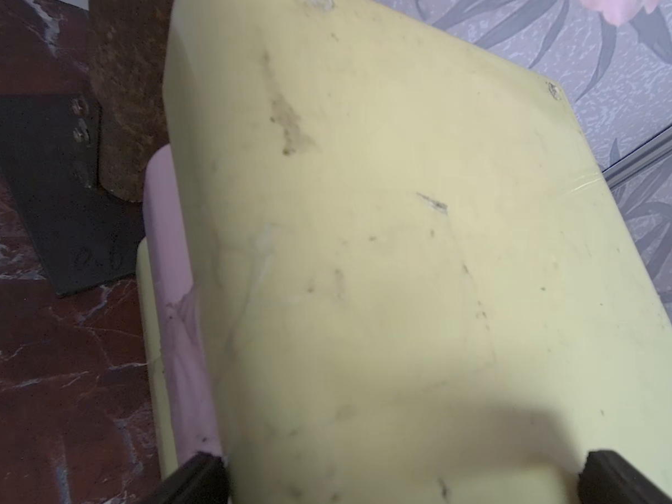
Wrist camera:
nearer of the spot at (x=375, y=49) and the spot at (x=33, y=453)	The spot at (x=375, y=49)
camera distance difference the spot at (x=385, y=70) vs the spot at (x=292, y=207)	3.3 cm
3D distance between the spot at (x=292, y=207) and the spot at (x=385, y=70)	6.2 cm
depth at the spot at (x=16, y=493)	22.0 cm
